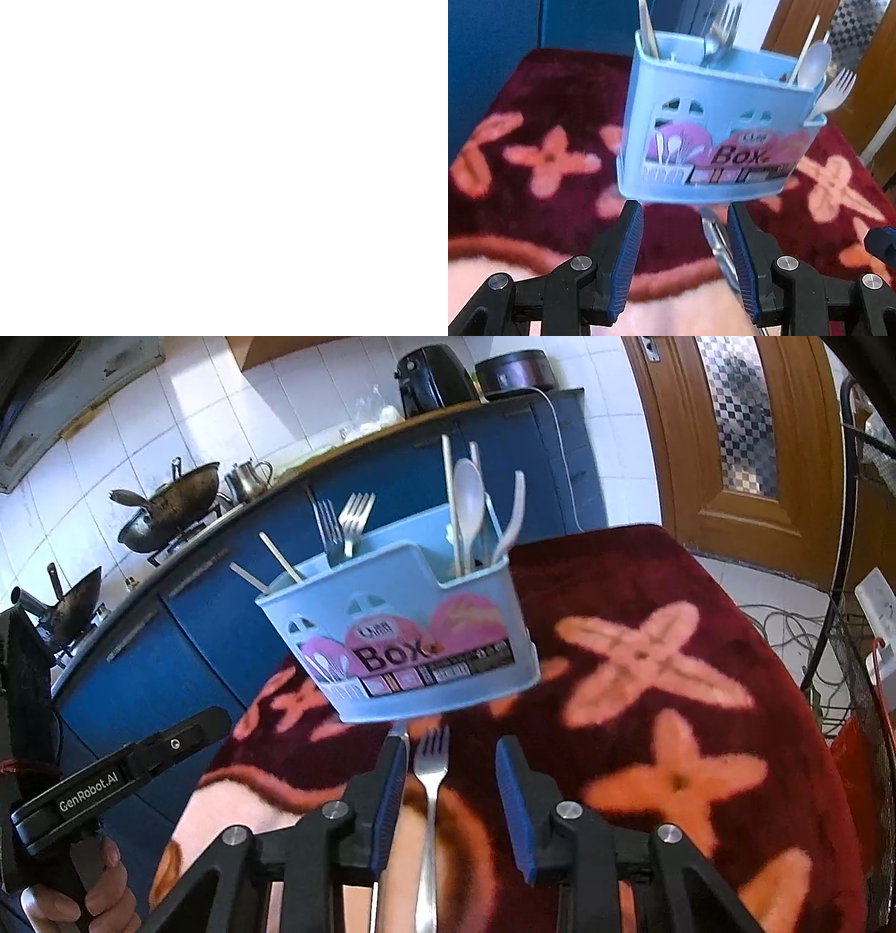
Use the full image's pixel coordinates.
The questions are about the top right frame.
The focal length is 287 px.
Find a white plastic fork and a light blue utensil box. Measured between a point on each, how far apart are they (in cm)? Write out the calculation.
White plastic fork: pixel (834, 92), depth ≈ 27.4 cm
Light blue utensil box: pixel (717, 133), depth ≈ 22.5 cm
Gap across the image ≈ 14.0 cm
Depth gap = 27.4 − 22.5 = 4.9 cm
Straight-line distance = √(gap across the image² + depth gap²) = √(14.0² + 4.9²) = 14.8 cm
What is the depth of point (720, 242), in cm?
23.8
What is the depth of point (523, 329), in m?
0.06
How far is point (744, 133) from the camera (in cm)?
22.6
